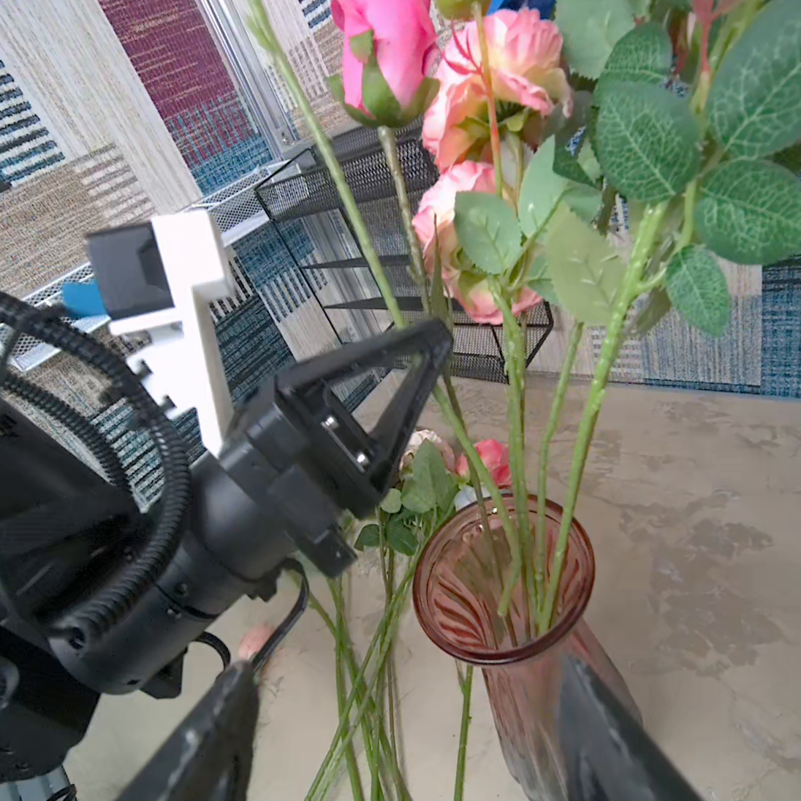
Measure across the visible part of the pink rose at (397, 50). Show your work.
True size: about 4.4 cm
Endpoints: (342, 56), (436, 47)
Apparent size = sqrt((436 - 342)^2 + (56 - 47)^2) = 94 px
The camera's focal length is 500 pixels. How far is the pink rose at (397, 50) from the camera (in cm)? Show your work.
Depth = focal length * true size / apparent size = 500 * 4.4 / 94 = 23.4 cm
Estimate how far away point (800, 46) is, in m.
0.133
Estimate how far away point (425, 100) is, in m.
0.237
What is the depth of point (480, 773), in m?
0.390
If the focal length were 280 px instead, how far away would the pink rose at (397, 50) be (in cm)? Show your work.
Depth = focal length * true size / apparent size = 280 * 4.4 / 94 = 13.1 cm
